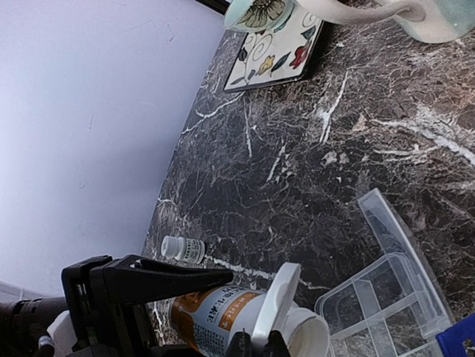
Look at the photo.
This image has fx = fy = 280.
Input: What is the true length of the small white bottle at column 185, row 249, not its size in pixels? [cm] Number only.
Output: 5.3
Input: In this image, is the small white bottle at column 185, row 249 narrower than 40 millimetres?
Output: Yes
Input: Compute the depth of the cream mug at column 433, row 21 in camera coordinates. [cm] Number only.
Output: 12.9
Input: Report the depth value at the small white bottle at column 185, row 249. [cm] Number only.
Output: 33.0
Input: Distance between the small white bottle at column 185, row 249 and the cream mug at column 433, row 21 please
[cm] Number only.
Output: 33.0
